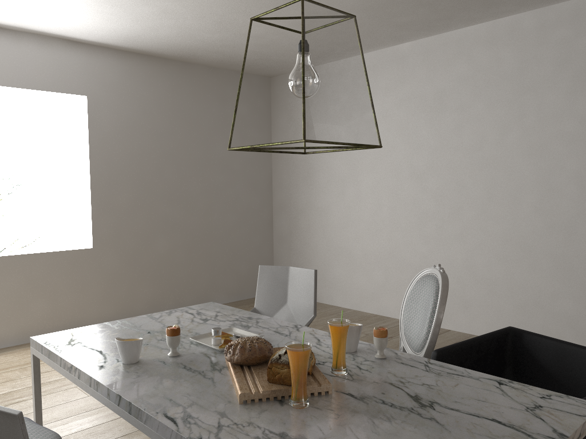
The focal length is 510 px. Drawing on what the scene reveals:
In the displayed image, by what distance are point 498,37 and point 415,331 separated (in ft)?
8.50

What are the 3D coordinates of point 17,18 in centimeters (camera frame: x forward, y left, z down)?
(354, 192, -140)

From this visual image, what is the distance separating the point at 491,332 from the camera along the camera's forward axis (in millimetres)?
1990

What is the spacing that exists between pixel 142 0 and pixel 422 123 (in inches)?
91.4

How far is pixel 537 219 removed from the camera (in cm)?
357

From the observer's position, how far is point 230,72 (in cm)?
516

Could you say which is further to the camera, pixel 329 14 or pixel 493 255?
pixel 493 255

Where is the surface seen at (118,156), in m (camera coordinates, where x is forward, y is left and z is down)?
(4.38, 1.50, -0.54)

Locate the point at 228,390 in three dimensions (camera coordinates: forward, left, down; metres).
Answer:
(1.45, 0.19, 0.49)

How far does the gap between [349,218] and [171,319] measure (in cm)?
280

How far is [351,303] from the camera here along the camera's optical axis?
4.86 m

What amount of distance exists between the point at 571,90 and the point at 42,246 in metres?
4.27

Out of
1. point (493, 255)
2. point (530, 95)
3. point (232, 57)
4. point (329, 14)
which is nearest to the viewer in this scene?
point (329, 14)

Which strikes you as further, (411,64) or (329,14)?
(411,64)

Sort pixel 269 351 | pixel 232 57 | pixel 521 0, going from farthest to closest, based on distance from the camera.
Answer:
pixel 232 57 → pixel 521 0 → pixel 269 351

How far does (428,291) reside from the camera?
209 centimetres

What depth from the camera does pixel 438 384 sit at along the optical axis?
1475 mm

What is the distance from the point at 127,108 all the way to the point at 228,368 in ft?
11.1

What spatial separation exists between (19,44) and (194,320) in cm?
287

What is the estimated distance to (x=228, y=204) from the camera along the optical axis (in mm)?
5198

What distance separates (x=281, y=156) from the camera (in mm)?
5469

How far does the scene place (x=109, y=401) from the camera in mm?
1484

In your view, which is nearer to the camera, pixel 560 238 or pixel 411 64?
pixel 560 238
